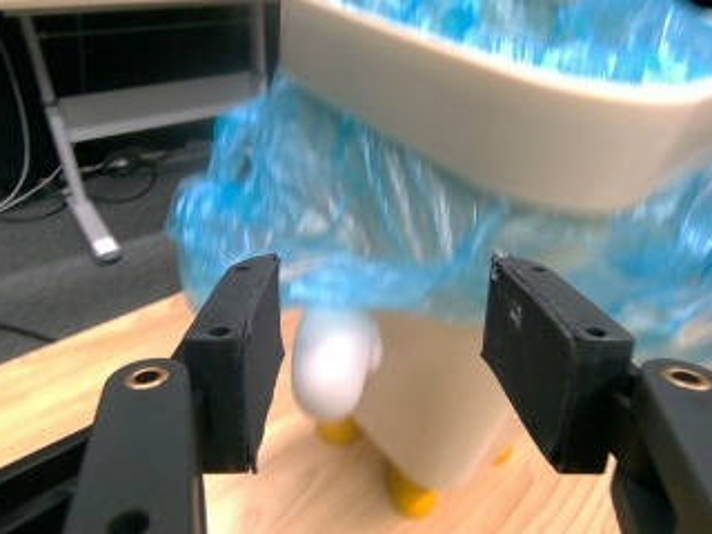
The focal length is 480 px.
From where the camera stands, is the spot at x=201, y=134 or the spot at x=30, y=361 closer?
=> The spot at x=30, y=361
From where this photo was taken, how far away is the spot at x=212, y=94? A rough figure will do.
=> 1.8m
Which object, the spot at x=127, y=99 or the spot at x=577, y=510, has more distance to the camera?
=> The spot at x=127, y=99
